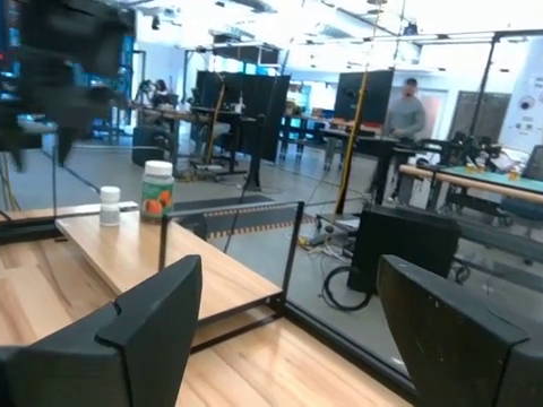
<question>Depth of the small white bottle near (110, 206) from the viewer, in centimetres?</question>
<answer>65.6cm, roughly.</answer>
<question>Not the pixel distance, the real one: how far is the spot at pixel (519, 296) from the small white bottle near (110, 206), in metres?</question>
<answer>Roughly 2.803m.</answer>
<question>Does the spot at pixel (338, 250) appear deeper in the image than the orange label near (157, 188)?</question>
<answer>Yes.</answer>
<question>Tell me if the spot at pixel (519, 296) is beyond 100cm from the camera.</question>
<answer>Yes.</answer>
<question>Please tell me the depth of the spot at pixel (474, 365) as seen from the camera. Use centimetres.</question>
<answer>6.8cm, roughly.</answer>
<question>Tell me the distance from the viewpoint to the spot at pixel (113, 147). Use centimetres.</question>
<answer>443.3cm, roughly.</answer>
